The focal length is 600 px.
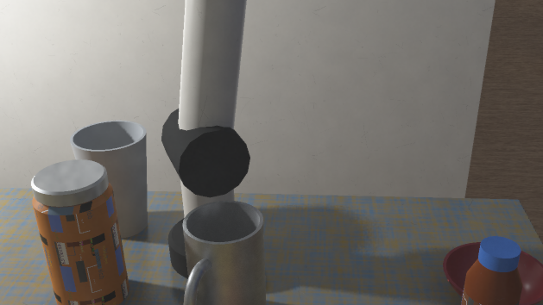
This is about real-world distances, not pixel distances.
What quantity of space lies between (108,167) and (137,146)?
0.037 metres

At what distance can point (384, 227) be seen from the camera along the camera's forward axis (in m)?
0.682

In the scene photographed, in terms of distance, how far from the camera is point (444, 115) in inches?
38.89

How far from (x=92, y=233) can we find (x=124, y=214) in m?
0.141

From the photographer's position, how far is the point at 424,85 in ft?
3.175

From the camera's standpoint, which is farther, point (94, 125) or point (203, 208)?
point (94, 125)

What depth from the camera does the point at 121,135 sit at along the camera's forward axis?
2.250 ft

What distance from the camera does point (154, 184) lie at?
1.092m

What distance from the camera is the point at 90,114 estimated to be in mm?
1040

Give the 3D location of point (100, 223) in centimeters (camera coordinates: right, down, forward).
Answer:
(-14.7, 6.1, 52.0)

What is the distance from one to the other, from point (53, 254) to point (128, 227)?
5.82 inches

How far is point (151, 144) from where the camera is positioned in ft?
3.464

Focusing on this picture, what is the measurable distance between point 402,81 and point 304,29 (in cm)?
17.9

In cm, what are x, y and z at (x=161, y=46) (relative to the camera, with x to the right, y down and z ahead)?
(-17.5, -17.0, 97.5)

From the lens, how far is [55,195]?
496 millimetres
